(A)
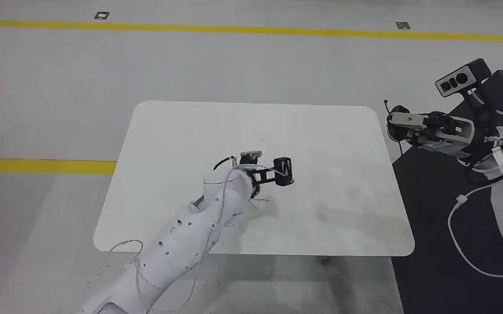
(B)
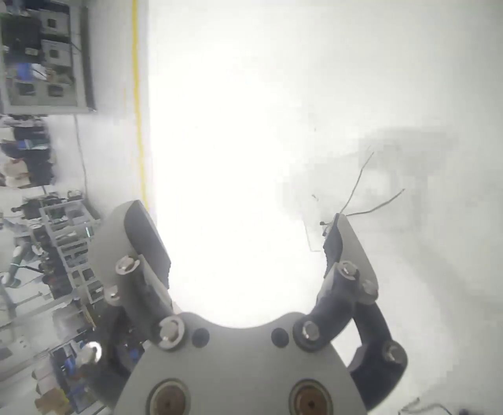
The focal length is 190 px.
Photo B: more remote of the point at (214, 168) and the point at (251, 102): the point at (214, 168)
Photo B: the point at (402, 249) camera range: 18.5 cm
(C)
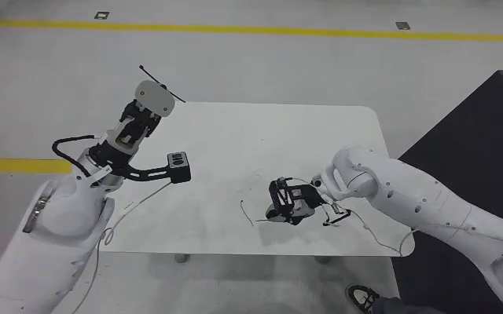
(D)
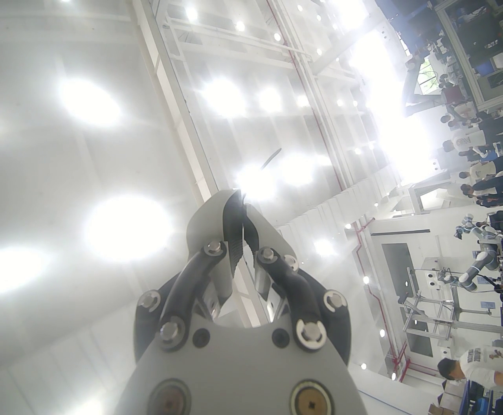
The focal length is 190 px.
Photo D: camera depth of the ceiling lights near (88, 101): 423.4 cm
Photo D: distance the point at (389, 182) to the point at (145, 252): 877.2 cm
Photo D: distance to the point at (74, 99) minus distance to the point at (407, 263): -167.3 cm
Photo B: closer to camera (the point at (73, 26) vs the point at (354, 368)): the point at (354, 368)
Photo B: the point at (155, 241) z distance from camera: 10.6 cm
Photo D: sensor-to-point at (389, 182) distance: 711.7 cm
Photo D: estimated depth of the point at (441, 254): 498.6 cm
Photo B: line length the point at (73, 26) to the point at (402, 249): 340.3 cm
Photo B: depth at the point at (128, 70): 164.0 cm
